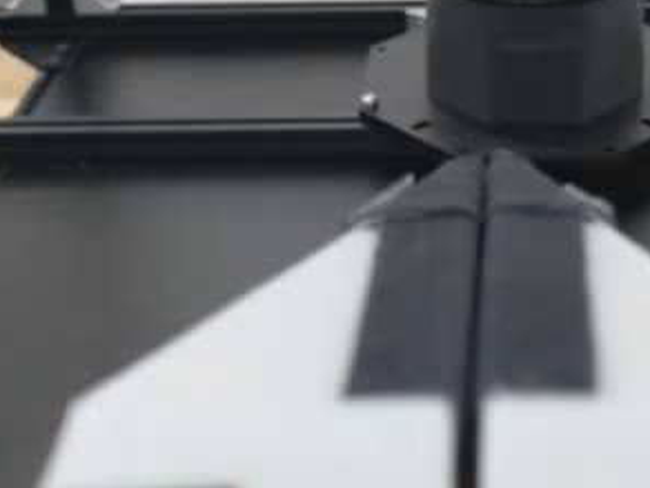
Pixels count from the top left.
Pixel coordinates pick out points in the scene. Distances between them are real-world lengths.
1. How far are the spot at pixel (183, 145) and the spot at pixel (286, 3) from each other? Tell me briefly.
Close to 0.195 m.
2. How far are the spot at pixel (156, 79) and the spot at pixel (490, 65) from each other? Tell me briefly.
Close to 0.289 m.
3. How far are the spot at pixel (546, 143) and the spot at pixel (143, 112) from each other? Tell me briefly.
Close to 0.284 m.
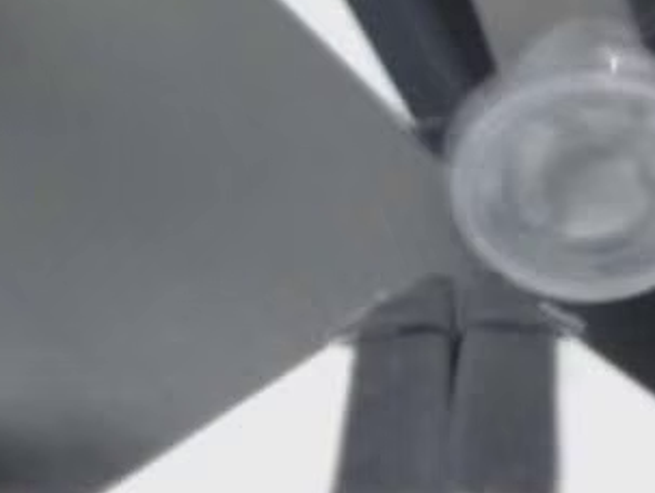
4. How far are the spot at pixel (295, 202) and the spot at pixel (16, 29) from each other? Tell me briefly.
Close to 0.141 m.
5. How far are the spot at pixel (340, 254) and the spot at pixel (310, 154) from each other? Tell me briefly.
Close to 0.032 m.
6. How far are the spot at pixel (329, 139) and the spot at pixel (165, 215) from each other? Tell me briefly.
Close to 0.055 m.
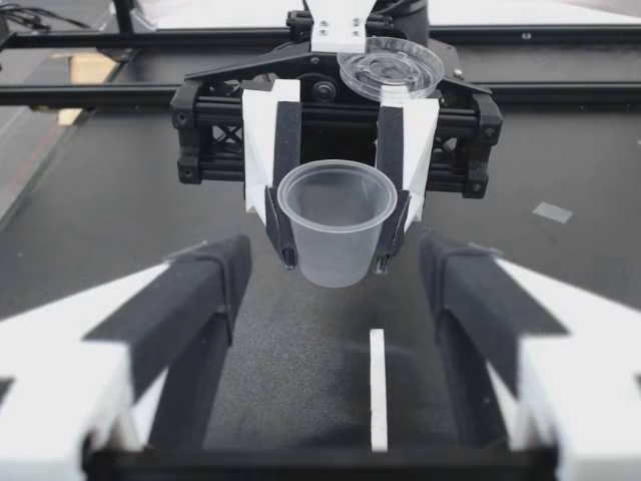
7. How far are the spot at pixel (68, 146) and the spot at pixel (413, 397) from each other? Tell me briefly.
Close to 0.462 m.
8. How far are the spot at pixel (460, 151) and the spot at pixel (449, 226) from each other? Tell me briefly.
Close to 0.196 m.
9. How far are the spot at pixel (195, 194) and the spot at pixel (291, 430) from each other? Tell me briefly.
Close to 0.275 m.
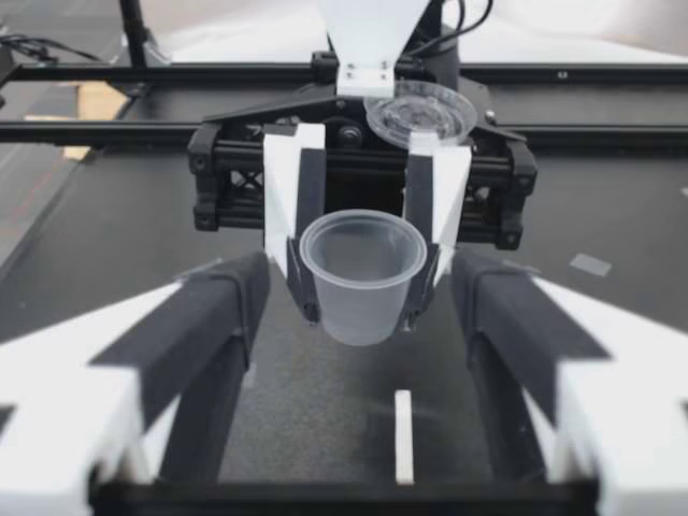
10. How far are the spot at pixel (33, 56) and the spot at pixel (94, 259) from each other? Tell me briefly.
Close to 0.512 m.
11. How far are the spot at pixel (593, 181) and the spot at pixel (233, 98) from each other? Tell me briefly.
Close to 0.439 m.
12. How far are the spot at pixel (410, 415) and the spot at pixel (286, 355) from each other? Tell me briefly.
Close to 0.097 m.
